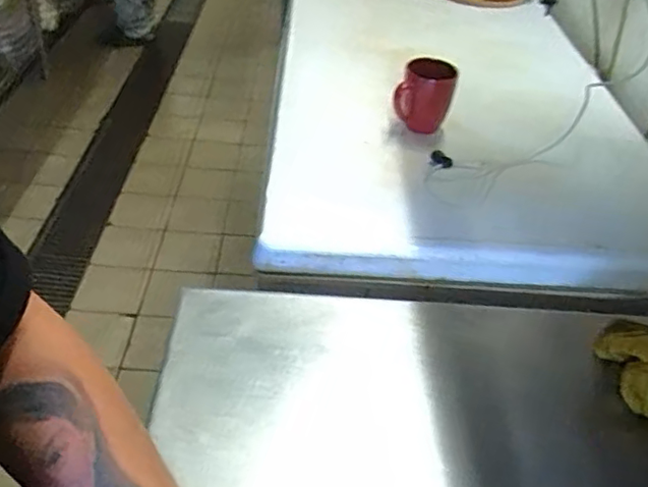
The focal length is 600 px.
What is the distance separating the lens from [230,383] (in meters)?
0.593

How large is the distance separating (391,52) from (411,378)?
76.1 centimetres

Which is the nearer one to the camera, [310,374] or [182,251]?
[310,374]

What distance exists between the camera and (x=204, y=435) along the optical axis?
0.544 meters

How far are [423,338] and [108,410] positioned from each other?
38.7 centimetres

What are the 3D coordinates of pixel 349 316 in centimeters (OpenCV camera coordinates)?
(2.9, 8.2, 66.9)

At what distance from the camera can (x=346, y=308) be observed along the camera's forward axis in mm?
676

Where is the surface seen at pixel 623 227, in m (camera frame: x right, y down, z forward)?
(0.452, -0.024, 0.888)

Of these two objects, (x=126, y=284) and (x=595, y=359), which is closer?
(x=595, y=359)

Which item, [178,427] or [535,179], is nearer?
[178,427]

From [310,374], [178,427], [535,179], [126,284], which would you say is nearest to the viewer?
[178,427]

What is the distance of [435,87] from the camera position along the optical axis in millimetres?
905

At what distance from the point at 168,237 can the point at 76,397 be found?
1807mm

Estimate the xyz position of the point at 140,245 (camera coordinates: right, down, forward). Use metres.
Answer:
(-0.613, 0.005, 2.022)

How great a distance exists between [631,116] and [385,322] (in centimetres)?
67.7

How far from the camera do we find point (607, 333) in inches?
25.82

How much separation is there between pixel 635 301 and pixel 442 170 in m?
0.322

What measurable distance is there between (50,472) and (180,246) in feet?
5.684

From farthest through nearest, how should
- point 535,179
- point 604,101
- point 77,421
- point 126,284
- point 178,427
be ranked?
1. point 126,284
2. point 604,101
3. point 535,179
4. point 178,427
5. point 77,421

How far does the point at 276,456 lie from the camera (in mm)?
540

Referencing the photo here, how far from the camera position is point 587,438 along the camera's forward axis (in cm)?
60.6

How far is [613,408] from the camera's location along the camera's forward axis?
61.4 centimetres

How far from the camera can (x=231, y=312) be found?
0.664 meters
